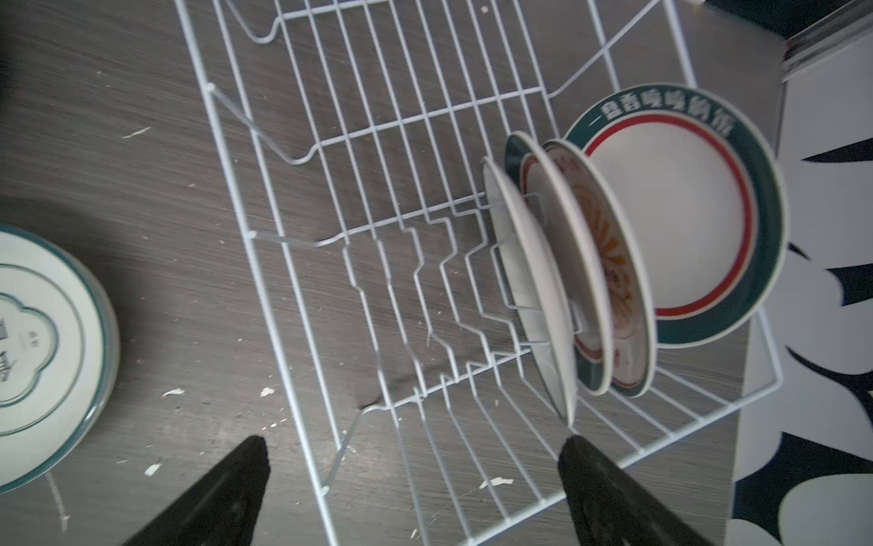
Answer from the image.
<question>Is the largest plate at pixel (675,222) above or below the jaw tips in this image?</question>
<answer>above</answer>
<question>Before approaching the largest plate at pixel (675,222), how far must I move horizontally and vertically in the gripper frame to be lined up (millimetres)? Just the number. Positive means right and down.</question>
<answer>159, -30</answer>
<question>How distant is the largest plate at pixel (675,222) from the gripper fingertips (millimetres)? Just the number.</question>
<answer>204</answer>
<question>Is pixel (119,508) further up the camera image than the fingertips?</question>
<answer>no</answer>
